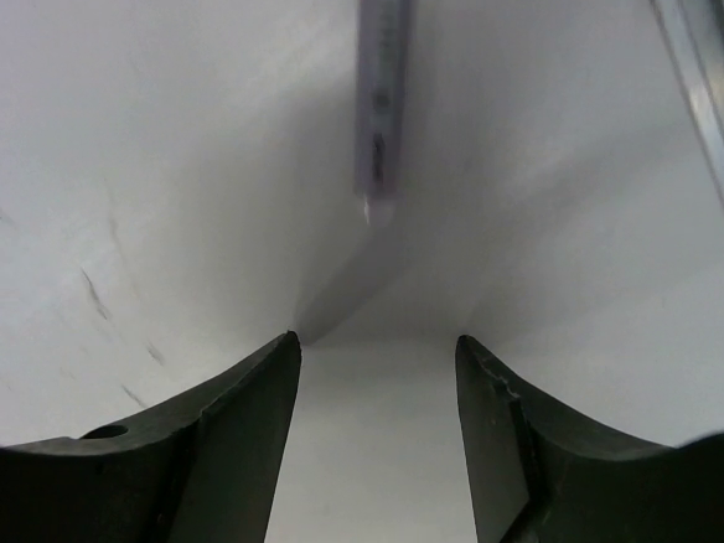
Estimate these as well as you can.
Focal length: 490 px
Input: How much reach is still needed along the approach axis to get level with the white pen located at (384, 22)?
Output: The white pen located at (384, 22) is 32 millimeters ahead.
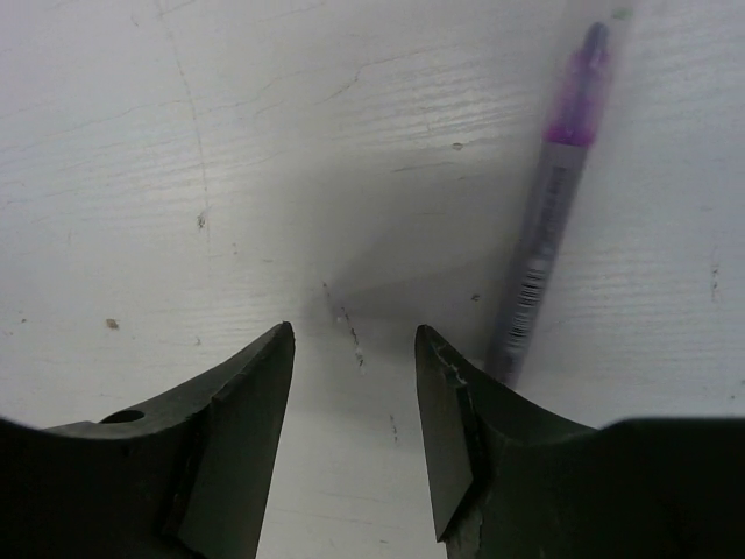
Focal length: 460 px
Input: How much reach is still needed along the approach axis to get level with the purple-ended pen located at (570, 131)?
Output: The purple-ended pen located at (570, 131) is 20 millimeters ahead.
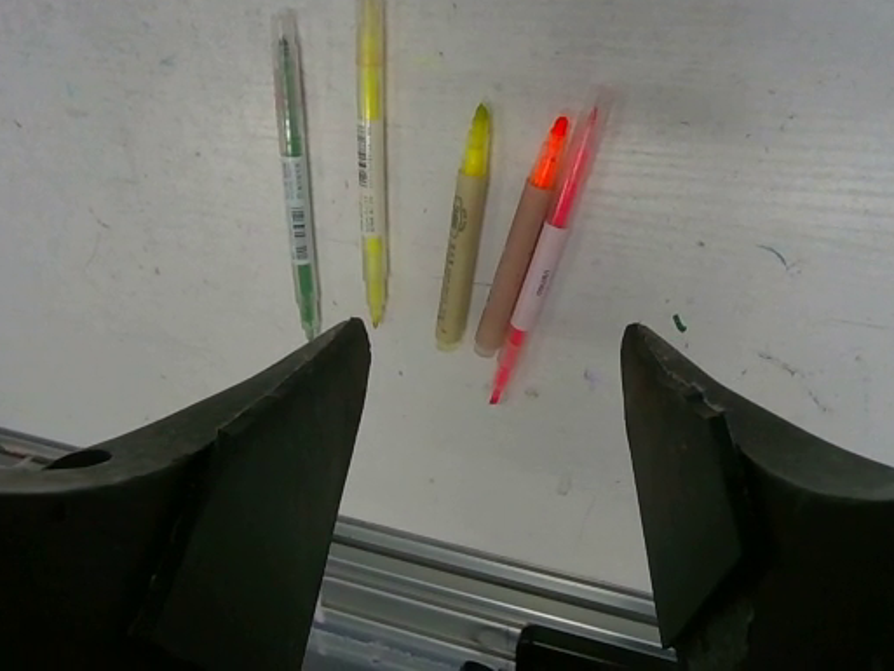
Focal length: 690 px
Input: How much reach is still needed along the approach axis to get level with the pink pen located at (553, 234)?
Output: The pink pen located at (553, 234) is 88 millimeters ahead.
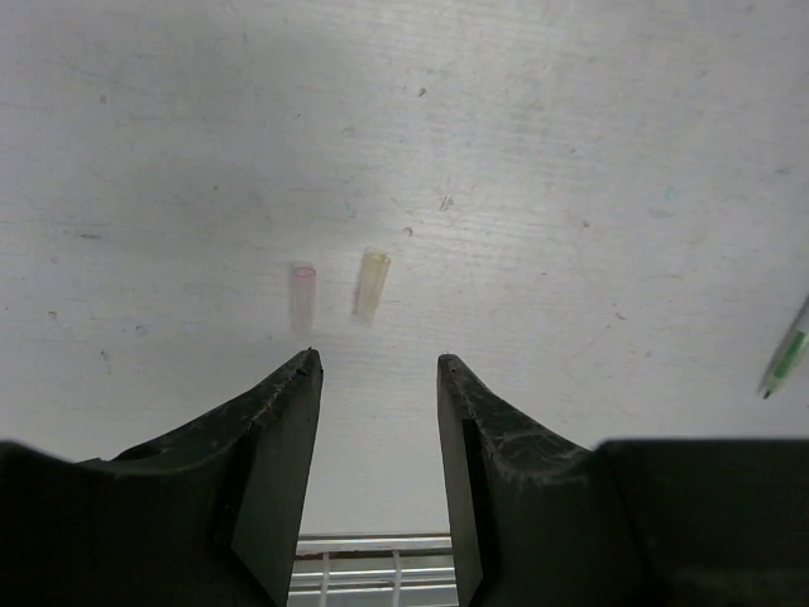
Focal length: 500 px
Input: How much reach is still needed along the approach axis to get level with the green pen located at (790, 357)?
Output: The green pen located at (790, 357) is 73 millimeters ahead.
